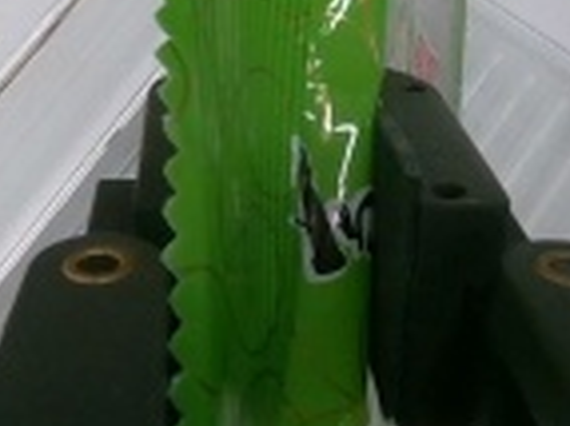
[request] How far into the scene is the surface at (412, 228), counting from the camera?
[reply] 8.5 cm
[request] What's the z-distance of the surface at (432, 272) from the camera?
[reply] 8.5 cm
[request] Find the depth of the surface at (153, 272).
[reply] 7.7 cm
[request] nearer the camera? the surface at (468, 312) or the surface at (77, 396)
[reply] The surface at (77, 396)
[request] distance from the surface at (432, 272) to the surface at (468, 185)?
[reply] 0.9 cm
